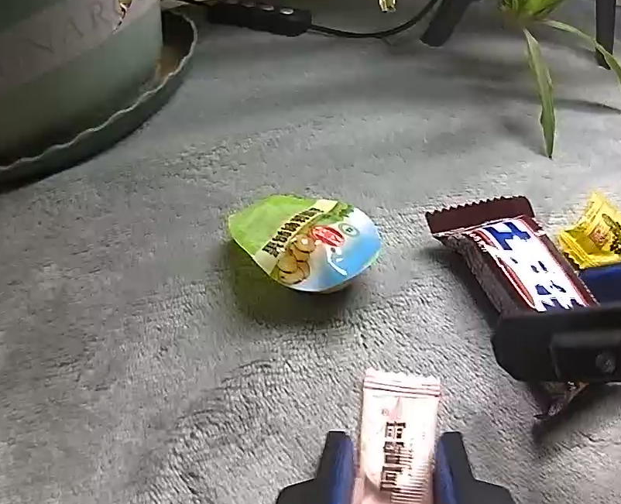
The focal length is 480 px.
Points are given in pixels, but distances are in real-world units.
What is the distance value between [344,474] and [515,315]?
6.2 cm

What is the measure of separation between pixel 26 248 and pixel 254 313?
0.343 ft

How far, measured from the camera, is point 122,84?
200 millimetres

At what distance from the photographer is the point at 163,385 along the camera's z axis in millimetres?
135

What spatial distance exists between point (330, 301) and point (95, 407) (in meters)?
0.082

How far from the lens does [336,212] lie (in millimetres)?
155

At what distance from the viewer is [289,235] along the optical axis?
14.3cm

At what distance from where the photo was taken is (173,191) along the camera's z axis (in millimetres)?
185

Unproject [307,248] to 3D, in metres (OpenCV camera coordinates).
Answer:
(-0.001, -0.001, 0.140)

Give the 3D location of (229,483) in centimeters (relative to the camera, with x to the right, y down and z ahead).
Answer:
(-2.4, 6.1, 11.7)

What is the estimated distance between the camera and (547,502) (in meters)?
0.108

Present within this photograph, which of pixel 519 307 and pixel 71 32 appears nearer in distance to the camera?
pixel 519 307

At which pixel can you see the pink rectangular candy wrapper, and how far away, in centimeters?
(396, 452), 11.9 centimeters

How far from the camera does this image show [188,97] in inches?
8.92

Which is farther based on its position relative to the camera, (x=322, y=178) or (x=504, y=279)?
(x=322, y=178)

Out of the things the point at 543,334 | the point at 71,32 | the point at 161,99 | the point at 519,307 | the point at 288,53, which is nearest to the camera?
the point at 543,334

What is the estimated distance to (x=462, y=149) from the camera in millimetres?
198

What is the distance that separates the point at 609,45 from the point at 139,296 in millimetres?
313
